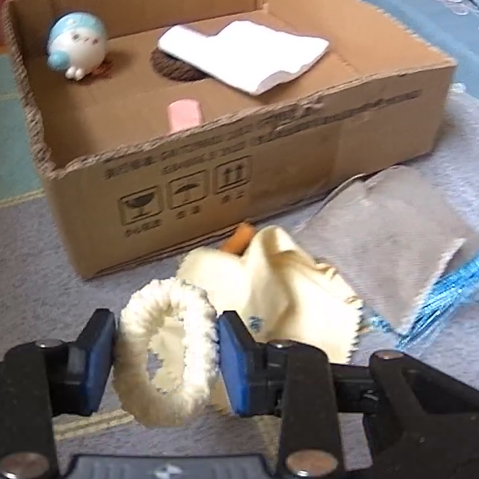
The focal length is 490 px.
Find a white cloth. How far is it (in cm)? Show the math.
Location: (251, 55)
Edge pixels: (161, 36), (304, 70)
Size in the image = √((304 - 161)² + (70 - 36)²) = 147 px
True size ≈ 11.1 cm
Distance = focal length · true size / size in the image = 490 · 11.1 / 147 = 37.0 cm
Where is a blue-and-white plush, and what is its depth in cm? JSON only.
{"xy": [75, 37], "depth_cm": 34.4}
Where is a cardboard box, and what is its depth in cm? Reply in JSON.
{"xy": [131, 192], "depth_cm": 22.2}
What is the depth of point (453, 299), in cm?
21.2
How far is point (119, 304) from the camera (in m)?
0.245
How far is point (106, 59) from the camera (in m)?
0.393
